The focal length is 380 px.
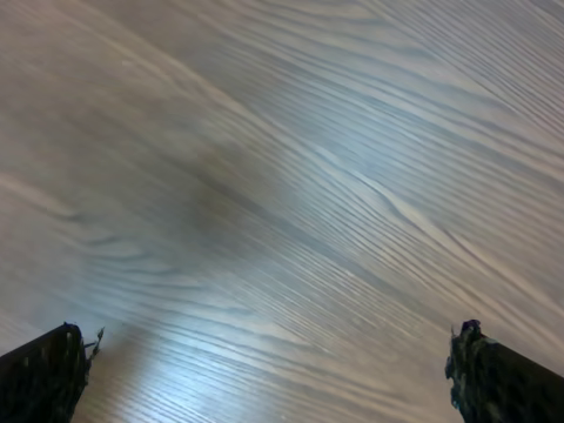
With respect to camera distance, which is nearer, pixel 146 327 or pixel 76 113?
pixel 76 113

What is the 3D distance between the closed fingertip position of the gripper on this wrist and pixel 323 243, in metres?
0.266

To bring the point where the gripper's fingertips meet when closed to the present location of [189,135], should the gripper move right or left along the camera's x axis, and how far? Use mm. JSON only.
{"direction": "left", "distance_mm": 78}

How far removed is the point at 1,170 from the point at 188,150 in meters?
0.168

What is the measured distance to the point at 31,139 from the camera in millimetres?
329

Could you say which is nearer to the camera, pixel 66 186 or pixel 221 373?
pixel 66 186

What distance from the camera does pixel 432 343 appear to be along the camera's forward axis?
378mm

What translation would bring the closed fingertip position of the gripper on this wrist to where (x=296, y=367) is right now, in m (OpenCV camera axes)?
(0.017, 0.119, 0.280)

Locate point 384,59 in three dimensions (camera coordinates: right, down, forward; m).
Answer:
(0.090, -0.133, 0.335)

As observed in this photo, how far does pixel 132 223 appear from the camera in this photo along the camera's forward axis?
13.58 inches

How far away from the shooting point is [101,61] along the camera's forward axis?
32.3 centimetres

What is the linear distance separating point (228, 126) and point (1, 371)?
0.288m

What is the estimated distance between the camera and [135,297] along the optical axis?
0.356 m

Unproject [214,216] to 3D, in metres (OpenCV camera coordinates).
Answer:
(-0.062, 0.005, 0.348)

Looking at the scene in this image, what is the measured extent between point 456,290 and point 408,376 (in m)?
0.099

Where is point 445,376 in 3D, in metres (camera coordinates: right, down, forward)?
(0.165, 0.166, 0.385)

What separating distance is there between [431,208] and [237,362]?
0.237m

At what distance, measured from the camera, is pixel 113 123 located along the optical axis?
0.331m

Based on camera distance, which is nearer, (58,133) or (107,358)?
(58,133)

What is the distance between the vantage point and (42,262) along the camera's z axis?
346 millimetres

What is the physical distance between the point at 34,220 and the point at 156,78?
0.170m

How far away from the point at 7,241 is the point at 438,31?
0.430 m

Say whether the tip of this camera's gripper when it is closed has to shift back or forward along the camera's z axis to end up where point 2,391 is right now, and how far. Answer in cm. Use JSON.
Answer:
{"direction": "back", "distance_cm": 2.8}

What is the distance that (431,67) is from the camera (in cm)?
33.9

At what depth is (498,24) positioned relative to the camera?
336 mm
